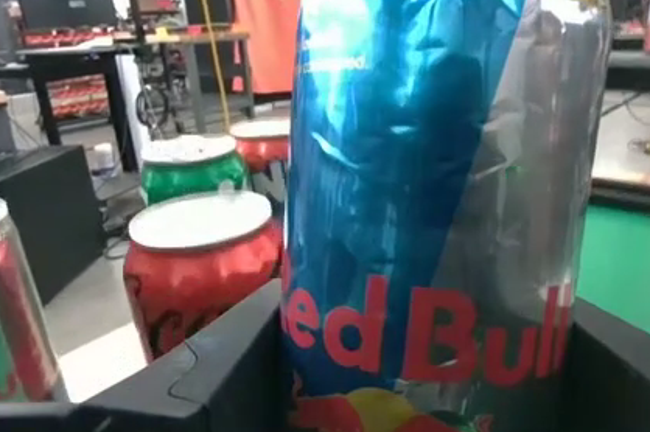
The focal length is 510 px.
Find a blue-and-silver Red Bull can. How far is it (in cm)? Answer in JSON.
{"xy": [454, 41], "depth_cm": 6.2}
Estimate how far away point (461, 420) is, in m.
0.068
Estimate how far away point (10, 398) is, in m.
0.179
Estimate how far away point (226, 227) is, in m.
0.186
